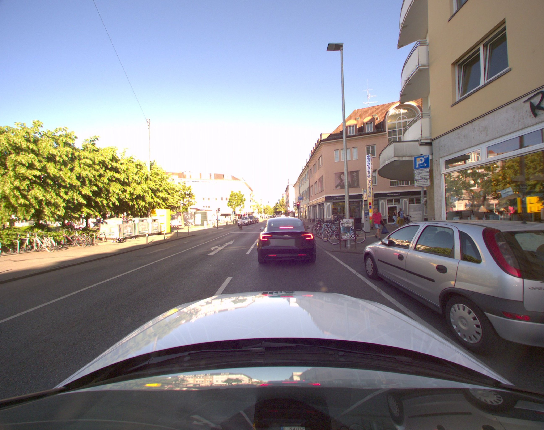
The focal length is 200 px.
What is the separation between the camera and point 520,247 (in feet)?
7.16

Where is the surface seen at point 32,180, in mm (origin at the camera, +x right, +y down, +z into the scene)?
(-12496, -1712, 10455)

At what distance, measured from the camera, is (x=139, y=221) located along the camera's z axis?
16.2 meters

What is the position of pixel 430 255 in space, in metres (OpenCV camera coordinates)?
(2.16, 0.58, 2.84)

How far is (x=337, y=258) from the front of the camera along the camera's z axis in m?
6.84

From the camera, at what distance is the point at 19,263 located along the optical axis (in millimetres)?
7877

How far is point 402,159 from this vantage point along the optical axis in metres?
8.69

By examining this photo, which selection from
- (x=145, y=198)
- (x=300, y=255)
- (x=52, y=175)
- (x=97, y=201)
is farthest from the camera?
(x=145, y=198)

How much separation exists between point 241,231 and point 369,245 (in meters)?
16.4

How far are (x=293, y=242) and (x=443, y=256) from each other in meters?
3.60

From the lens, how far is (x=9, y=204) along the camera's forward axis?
384 inches

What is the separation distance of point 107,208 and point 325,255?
628 inches

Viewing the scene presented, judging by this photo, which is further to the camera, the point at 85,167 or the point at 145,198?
the point at 145,198

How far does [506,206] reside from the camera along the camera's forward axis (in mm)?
6078

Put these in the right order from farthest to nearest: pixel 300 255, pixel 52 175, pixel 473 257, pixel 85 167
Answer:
pixel 85 167, pixel 52 175, pixel 300 255, pixel 473 257

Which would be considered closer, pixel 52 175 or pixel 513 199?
pixel 513 199

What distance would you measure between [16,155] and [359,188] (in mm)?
28159

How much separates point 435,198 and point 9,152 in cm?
1973

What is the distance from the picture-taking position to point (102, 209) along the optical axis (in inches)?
562

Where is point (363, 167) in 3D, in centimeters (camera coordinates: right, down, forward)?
(1106, -578, 2566)

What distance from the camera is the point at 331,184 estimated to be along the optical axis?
88.7ft

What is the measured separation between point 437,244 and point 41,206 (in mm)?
16352

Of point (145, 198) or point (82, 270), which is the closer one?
point (82, 270)
